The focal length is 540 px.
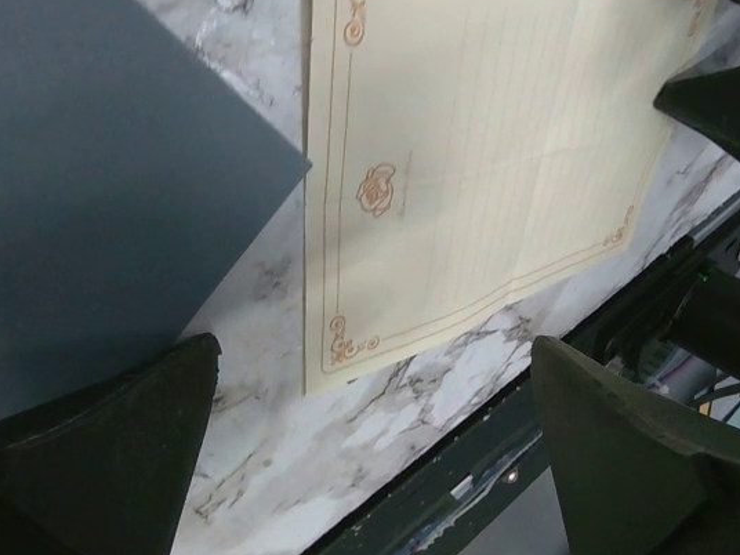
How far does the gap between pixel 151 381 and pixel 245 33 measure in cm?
7.8

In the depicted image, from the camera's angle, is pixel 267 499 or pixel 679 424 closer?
pixel 679 424

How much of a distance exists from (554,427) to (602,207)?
0.548ft

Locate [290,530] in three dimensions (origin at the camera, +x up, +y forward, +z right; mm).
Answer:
(-106, 226, -33)

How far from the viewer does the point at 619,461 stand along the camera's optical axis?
88 mm

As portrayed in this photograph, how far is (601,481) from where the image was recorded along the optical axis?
0.096m

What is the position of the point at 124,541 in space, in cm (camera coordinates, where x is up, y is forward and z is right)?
(-4.9, 10.2, -4.5)

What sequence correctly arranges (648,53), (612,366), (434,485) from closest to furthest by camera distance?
1. (648,53)
2. (434,485)
3. (612,366)

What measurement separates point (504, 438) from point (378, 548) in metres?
0.097

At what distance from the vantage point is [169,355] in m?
0.127

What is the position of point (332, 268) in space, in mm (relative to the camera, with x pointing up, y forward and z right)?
(3, 170, -12)

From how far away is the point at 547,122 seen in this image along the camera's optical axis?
0.201 metres

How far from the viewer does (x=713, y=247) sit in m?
0.374

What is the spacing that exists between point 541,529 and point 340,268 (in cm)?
39.9

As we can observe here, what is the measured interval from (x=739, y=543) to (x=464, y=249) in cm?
15.5

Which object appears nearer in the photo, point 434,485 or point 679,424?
point 679,424

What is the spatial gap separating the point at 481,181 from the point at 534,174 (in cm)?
3.2

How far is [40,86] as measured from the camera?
0.338ft

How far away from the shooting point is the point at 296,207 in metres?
0.151

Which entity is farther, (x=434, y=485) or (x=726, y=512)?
(x=434, y=485)

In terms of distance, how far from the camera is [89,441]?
90mm

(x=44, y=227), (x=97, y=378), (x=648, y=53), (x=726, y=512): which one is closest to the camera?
(x=726, y=512)

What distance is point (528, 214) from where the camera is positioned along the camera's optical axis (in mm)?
223
